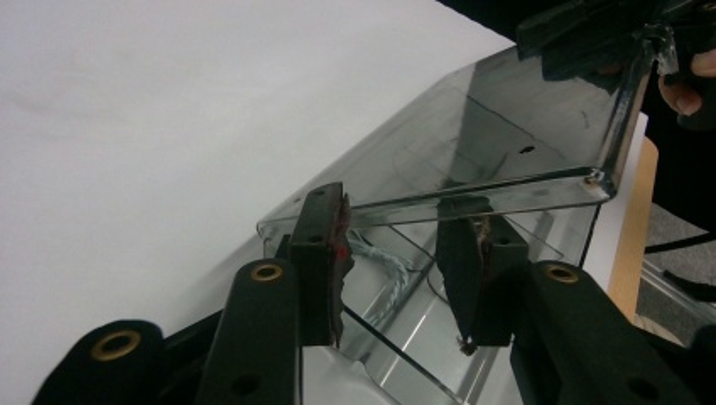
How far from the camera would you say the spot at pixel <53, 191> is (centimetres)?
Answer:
That's 19 centimetres.
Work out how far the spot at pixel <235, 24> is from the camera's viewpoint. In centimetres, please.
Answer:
Approximately 33 centimetres.
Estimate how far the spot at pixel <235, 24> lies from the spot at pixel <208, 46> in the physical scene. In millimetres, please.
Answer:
roughly 45 millimetres
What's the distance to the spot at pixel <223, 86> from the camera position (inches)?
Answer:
11 inches from the camera.
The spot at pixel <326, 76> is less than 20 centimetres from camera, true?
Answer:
no
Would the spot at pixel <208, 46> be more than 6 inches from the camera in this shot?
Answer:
yes
